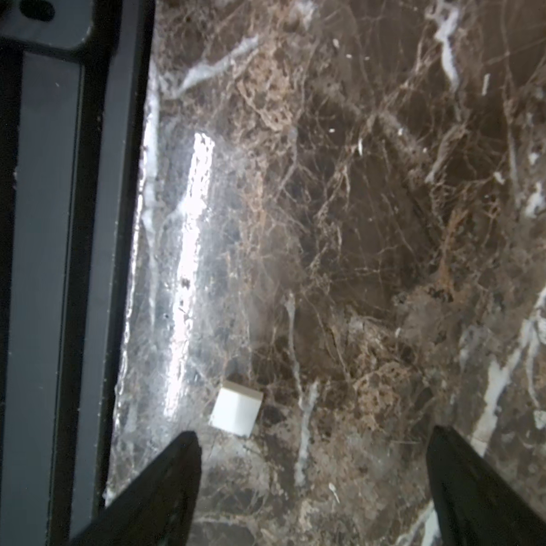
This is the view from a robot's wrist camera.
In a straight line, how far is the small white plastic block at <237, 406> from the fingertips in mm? 45 millimeters
